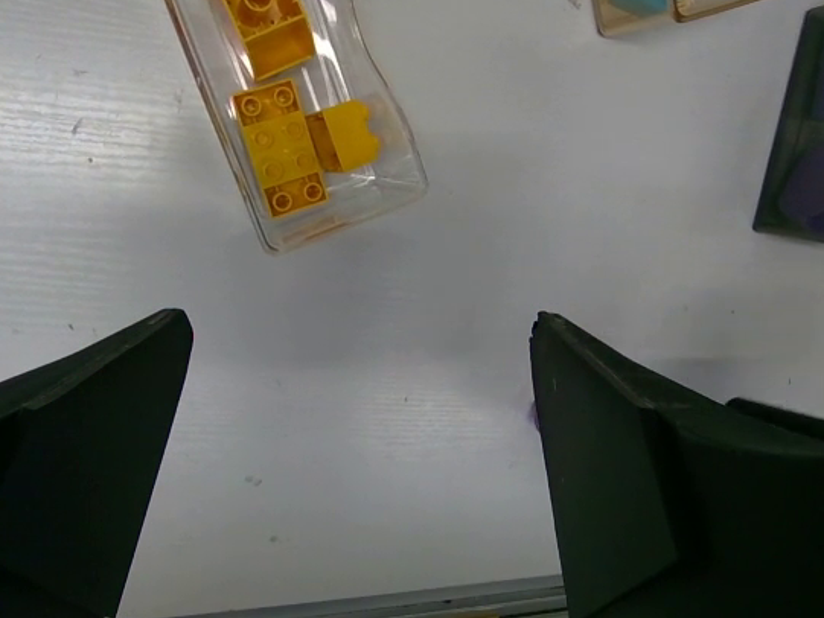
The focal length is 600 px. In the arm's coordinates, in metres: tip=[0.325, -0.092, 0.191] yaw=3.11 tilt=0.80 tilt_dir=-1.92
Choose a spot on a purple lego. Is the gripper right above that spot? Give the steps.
Purple lego: at (814, 197)
Spot straight below the gripper: (258, 248)
Offset right in the image ~ 0.351 m
Offset up in the image ~ 0.027 m
Image right, in the arm's axes = (cos(yaw), sin(yaw)) = (cos(3.11), sin(3.11)) = (-1.000, 0.032)
Image up, in the arm's axes = (-sin(yaw), cos(yaw)) = (-0.032, -1.000)
Move = offset right * image right + offset up * image up = 0.351 * (-1.000, 0.032) + 0.027 * (-0.032, -1.000) = (-0.352, -0.016) m
Goal = tip + move = (0.325, -0.092) + (-0.352, -0.016) = (-0.027, -0.108) m
Length of the move = sqrt((-0.352)**2 + (-0.016)**2) = 0.352 m
Lined up (within 0.02 m)? 0.352 >= 0.02, so no
